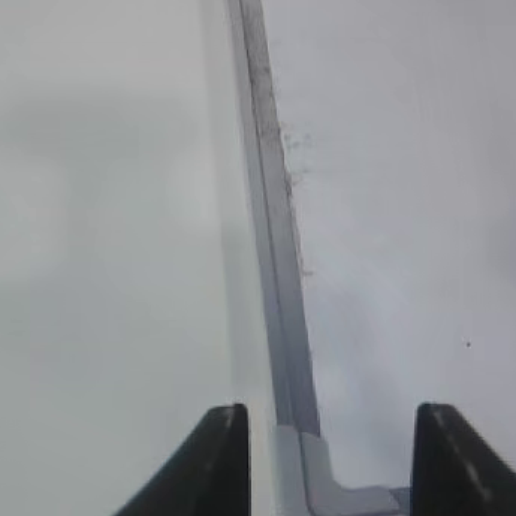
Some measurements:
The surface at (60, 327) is 0.000 metres above the table.
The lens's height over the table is 0.297 metres.
